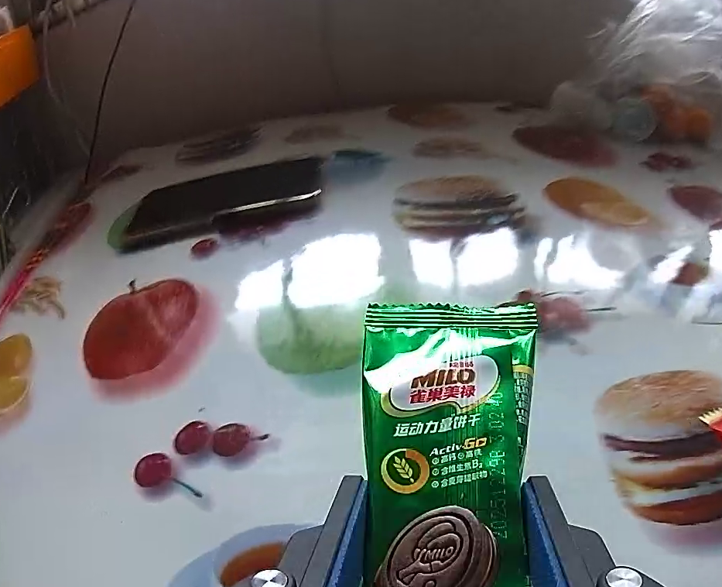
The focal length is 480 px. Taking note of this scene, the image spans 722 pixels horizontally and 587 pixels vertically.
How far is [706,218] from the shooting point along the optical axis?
0.31 meters

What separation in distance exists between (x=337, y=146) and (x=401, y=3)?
20.0 centimetres

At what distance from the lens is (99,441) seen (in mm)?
214

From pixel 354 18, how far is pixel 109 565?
526 mm

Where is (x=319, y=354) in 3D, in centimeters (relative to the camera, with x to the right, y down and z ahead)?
(-2.1, 3.0, 23.9)

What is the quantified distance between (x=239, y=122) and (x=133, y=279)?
27.6cm

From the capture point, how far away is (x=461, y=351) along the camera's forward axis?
0.14 metres

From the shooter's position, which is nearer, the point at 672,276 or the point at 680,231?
the point at 672,276

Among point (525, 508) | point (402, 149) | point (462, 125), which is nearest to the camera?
point (525, 508)

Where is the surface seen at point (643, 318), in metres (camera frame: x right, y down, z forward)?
(0.157, 0.010, 0.233)

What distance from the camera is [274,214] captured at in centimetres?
34.7

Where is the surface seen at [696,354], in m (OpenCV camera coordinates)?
(0.180, 0.027, 0.210)

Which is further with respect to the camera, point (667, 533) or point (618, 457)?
point (618, 457)

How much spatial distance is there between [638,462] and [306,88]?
49.4 centimetres

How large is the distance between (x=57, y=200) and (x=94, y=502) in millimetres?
414

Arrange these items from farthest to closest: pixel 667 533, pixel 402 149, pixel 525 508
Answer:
1. pixel 402 149
2. pixel 667 533
3. pixel 525 508

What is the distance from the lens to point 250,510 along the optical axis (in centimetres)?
17.9

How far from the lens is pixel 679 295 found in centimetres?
24.4

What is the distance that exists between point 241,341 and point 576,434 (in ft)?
0.58

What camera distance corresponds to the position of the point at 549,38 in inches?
18.52

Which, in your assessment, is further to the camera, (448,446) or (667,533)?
(667,533)

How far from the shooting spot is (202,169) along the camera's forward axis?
1.415ft

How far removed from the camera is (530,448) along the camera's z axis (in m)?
0.18
